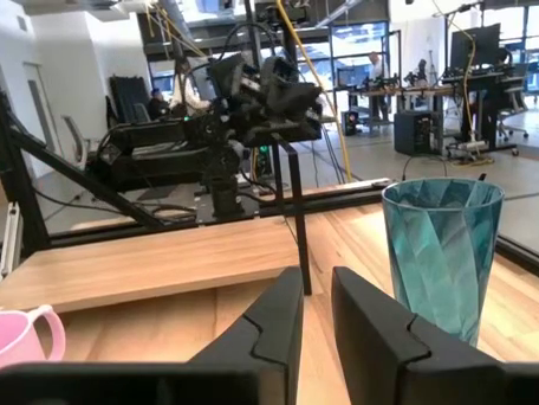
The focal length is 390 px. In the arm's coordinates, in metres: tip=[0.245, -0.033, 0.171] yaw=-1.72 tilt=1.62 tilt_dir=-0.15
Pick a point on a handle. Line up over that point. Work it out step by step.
Handle: pixel (43, 312)
Going straight down, the gripper lands: below the picture
Error right in the picture ≈ -0.248 m
Error up in the picture ≈ 0.208 m
Picture right, in the arm's axes = (cos(yaw), sin(yaw)) = (cos(-1.72), sin(-1.72)) = (-0.149, -0.989)
Picture up, in the arm's axes = (-sin(yaw), cos(yaw)) = (0.989, -0.149)
Move = error right × picture right + error up × picture up = -0.248 × (-0.149, -0.989) + 0.208 × (0.989, -0.149) = (0.243, 0.214) m
New position = tip + move = (0.245, -0.033) + (0.243, 0.214) = (0.488, 0.181) m
Length of the move = √(0.243² + 0.214²) = 0.324 m
Lined up already (within 0.02 m)? 0.324 ≥ 0.02, so no
